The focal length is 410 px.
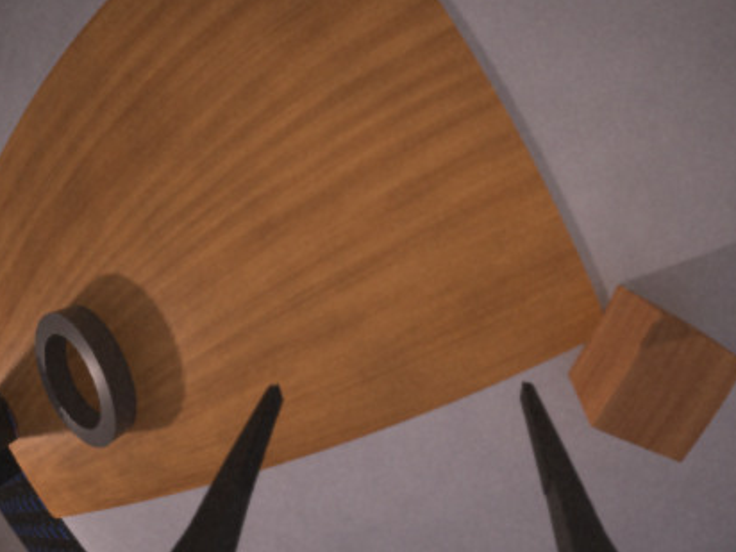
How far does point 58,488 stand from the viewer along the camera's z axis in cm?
35.2

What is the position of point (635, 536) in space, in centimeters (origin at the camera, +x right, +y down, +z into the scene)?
(16.2, 16.8, 18.3)

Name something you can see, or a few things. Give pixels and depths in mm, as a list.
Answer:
- cube [652,376]: 121 mm

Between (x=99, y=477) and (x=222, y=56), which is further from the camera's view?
(x=99, y=477)

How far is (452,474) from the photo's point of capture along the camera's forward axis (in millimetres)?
206

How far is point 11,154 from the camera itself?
0.27 meters

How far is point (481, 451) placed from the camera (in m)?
0.20

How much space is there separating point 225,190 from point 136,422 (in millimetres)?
193

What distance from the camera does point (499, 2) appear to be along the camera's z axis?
15.6 centimetres

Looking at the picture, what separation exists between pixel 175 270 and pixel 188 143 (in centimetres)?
7.3

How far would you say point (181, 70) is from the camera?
20.4 centimetres

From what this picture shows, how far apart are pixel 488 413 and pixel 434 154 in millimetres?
129

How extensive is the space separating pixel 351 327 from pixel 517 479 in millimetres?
124

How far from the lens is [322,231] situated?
0.20 m

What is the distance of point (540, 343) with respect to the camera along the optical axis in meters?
0.18

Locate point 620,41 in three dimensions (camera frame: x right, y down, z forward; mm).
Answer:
(112, -111, 143)

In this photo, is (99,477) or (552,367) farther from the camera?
(99,477)
